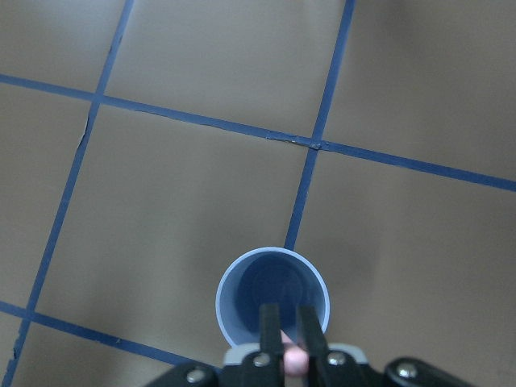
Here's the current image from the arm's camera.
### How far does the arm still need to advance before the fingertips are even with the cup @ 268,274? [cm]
19.9

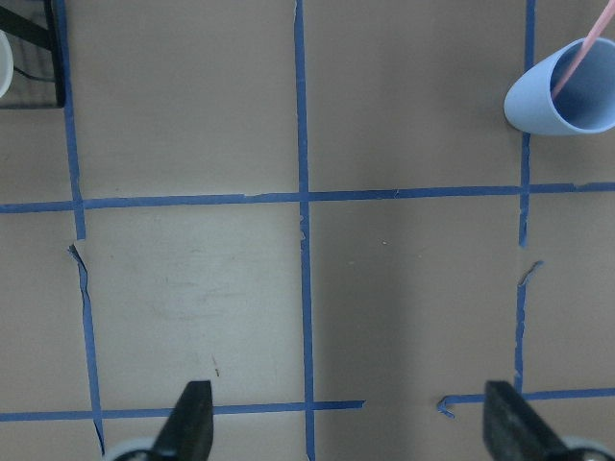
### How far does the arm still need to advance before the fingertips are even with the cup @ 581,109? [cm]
29.3

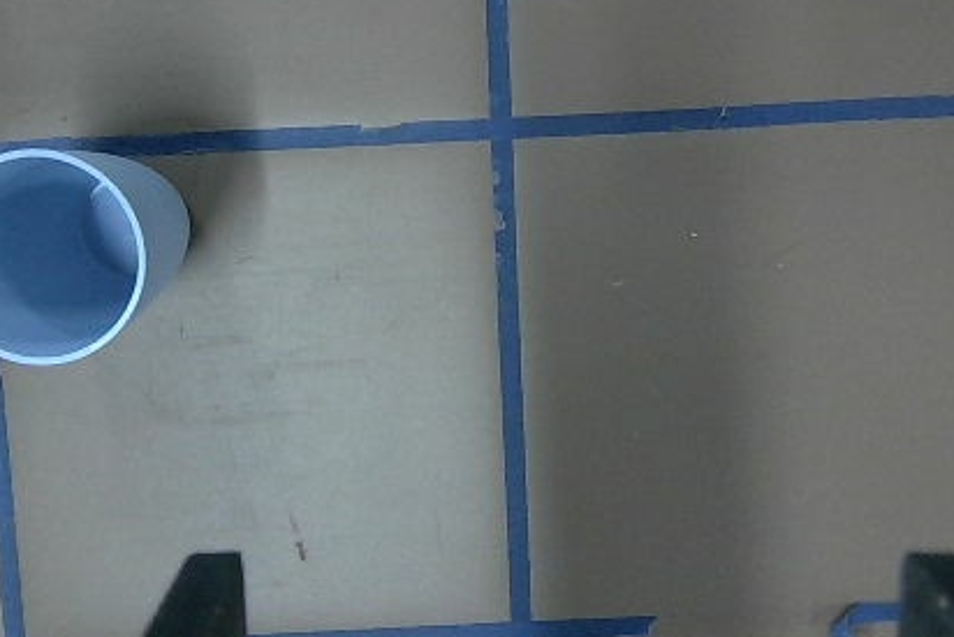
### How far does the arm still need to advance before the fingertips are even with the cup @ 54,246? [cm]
31.4

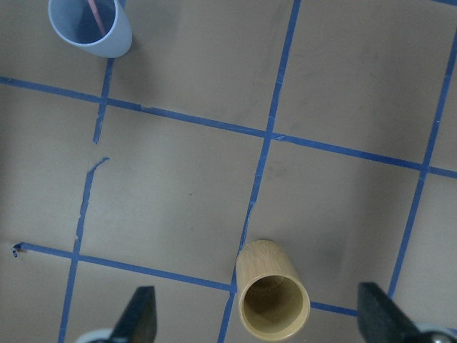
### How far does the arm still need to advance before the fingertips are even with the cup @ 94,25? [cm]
32.3

